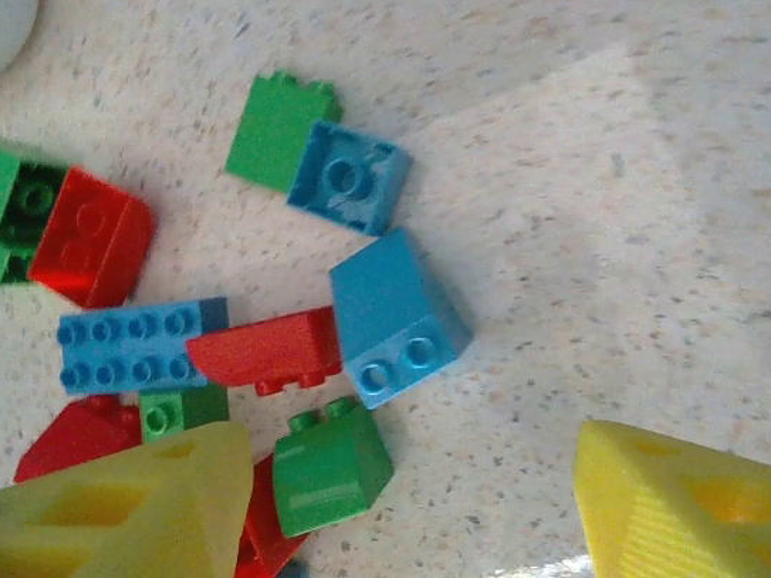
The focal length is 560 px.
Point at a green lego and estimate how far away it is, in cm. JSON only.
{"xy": [281, 110], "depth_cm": 20.0}
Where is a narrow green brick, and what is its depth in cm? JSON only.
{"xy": [168, 413], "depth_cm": 19.4}
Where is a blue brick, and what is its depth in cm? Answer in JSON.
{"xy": [402, 330], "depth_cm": 16.3}
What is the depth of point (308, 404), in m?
0.211
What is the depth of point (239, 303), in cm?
21.9
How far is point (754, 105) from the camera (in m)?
0.177
